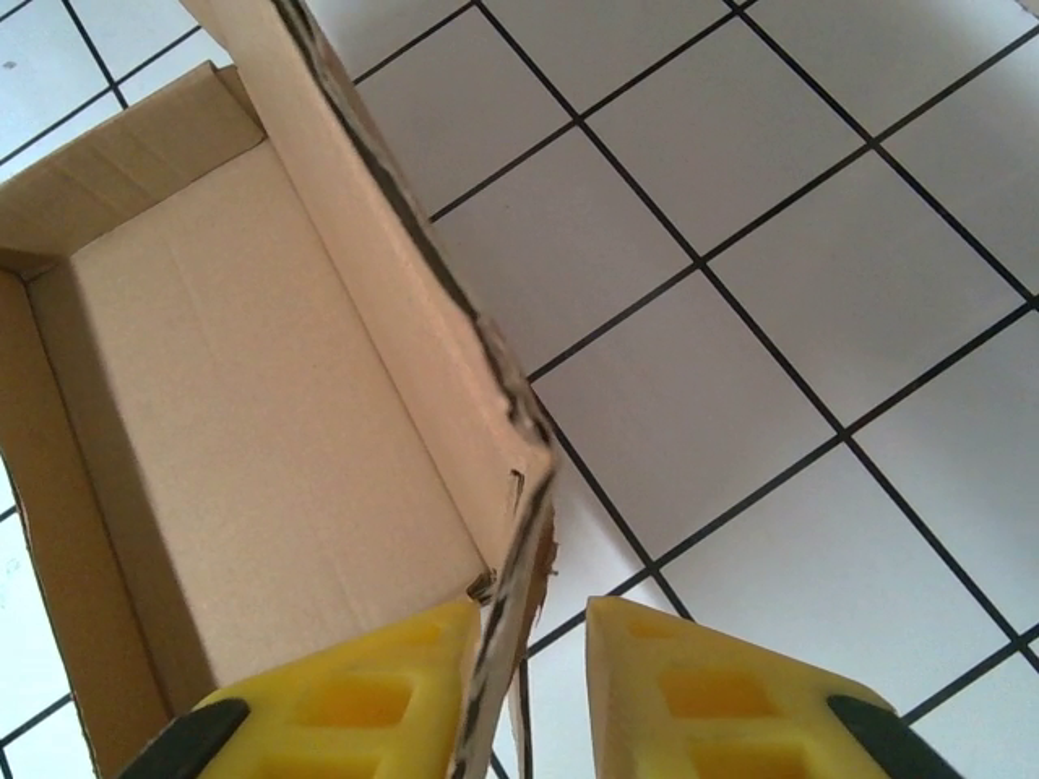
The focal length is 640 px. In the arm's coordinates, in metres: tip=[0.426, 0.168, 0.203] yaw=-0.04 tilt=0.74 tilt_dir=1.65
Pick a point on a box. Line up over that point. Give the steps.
Box: pixel (276, 442)
Where the gripper would land: (578, 594)
Error right in the image ≈ -0.143 m
Error up in the image ≈ 0.072 m
Image right, in the arm's axes = (cos(yaw), sin(yaw)) = (cos(-0.04), sin(-0.04)) = (0.999, -0.040)
Image up, in the arm's axes = (-sin(yaw), cos(yaw)) = (0.040, 0.999)
Move = error right × image right + error up × image up = -0.143 × (0.999, -0.040) + 0.072 × (0.040, 0.999) = (-0.140, 0.078) m
Target = tip + move = (0.426, 0.168) + (-0.140, 0.078) = (0.286, 0.246) m
Distance to move = √((-0.140)² + 0.078²) = 0.160 m
Already lined up (within 0.02 m)? 0.160 ≥ 0.02, so no
